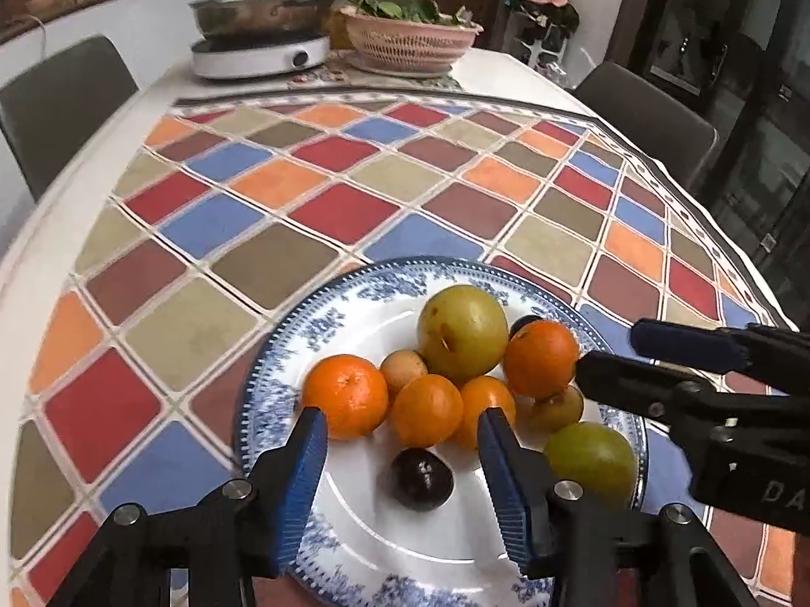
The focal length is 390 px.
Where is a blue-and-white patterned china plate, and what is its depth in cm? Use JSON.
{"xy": [436, 575], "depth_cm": 14.1}
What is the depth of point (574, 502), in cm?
7.1
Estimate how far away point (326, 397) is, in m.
0.162
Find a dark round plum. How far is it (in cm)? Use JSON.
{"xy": [422, 480], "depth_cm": 15.2}
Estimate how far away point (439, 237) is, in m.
0.292
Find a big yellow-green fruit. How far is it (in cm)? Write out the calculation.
Location: (461, 326)
Edge pixels: (441, 291), (482, 374)
Size in the image = sqrt((482 - 441)^2 + (374 - 291)^2) = 93 px
True size ≈ 4.6 cm
Distance from the camera = focal length * true size / size in the image = 390 * 4.6 / 93 = 19.3 cm
